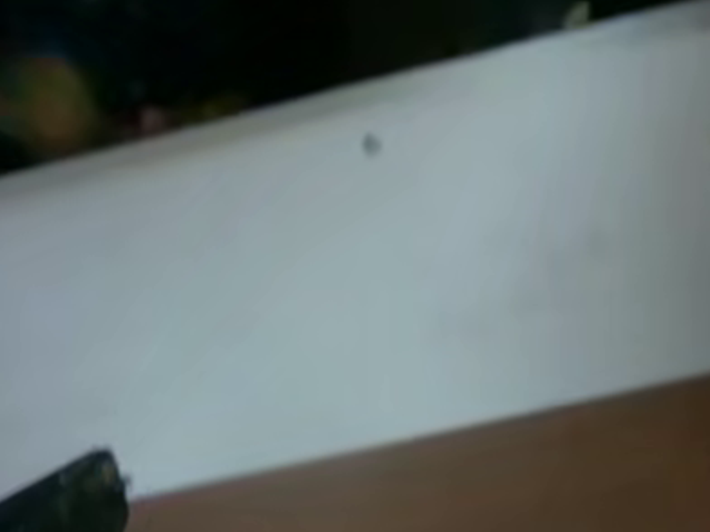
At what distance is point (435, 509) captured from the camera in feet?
1.781

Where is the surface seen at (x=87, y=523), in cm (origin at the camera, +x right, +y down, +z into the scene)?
(-3.8, 3.7, 8.7)

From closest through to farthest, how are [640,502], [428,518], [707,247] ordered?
1. [640,502]
2. [428,518]
3. [707,247]

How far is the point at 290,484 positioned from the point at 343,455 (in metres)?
0.066

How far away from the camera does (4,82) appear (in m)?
0.601

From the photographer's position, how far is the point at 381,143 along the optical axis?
584mm

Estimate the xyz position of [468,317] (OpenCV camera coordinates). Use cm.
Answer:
(12.4, 5.6, 63.0)

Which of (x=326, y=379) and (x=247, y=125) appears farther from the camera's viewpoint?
(x=326, y=379)

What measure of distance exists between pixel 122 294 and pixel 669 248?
583 millimetres

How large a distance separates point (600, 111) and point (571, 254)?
5.77 inches

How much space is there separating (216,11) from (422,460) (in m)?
0.495

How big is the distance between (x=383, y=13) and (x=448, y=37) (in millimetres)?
65

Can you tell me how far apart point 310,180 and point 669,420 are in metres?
0.437

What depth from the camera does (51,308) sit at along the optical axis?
66.5cm

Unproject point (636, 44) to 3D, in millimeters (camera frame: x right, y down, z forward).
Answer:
(268, -211, 534)

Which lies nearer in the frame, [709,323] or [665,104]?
[665,104]

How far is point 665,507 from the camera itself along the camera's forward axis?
463mm

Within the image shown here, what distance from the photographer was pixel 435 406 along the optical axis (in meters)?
0.665

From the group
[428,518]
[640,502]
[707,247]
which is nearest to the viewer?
[640,502]

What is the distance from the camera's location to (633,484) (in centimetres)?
49.9

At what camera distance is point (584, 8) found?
1.738ft

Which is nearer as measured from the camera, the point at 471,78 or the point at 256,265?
the point at 471,78

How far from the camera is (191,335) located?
2.176 feet
